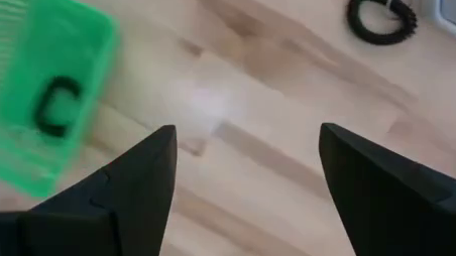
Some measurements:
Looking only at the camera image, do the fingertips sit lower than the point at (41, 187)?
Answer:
No.
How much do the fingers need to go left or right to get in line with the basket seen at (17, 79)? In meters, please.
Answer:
0.193 m left.
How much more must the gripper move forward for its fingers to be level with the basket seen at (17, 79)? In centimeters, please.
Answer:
Approximately 17.7 cm.
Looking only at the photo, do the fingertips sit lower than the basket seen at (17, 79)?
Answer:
Yes.
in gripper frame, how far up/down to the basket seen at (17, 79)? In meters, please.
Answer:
0.041 m down.
